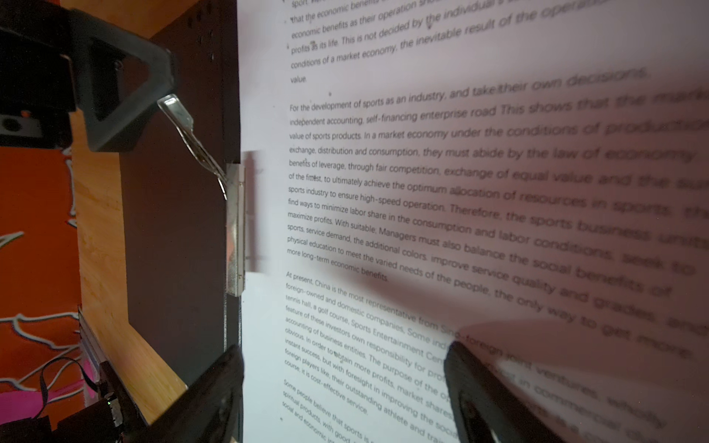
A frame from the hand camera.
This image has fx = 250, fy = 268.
Report the point-to-point distance between the metal clip at column 235, row 226 and the top sheet at column 422, row 192. No need to be exact. Answer: ~12 cm
Given the top sheet at column 422, row 192 and the metal clip at column 235, row 226, return the one farther from the camera. Answer: The metal clip is farther.
From this vantage point, how far off is the spot at pixel column 115, row 181? No need to be exact. Answer: Looks like 33 cm.
How far from the camera would you say the spot at pixel column 65, row 347 is? No need to be exact. Answer: Maybe 55 cm.
From this vantage point, how far off is the spot at pixel column 168, row 317? No need to be exact. Answer: Looks like 25 cm.
How far does the spot at pixel column 65, row 137 lie from the point of view of this shot? No need to be exact. Answer: The camera is 14 cm from the spot at pixel column 65, row 137.
What is the distance between the camera and the spot at pixel column 485, row 219? No need to be exact. Answer: Close to 9 cm.
Which is nearest the camera out of the spot at pixel column 424, row 56 and the spot at pixel column 121, row 129? Answer: The spot at pixel column 424, row 56, I think.
